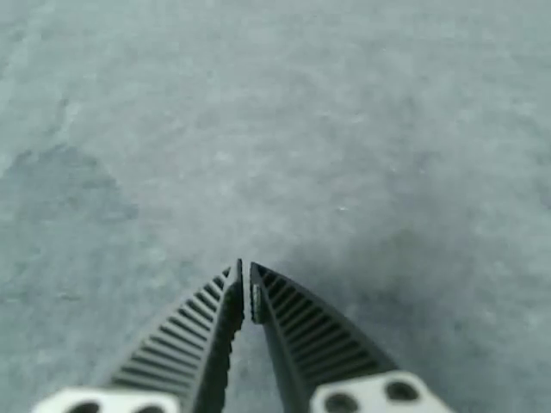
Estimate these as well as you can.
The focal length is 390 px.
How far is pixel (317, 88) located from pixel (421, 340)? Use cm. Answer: 14.2 cm
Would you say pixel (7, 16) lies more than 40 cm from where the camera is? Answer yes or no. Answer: no
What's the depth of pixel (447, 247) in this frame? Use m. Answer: 0.176 m
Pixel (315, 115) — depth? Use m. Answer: 0.213 m
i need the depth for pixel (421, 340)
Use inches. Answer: 6.3 in
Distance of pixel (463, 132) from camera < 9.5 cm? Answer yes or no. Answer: no
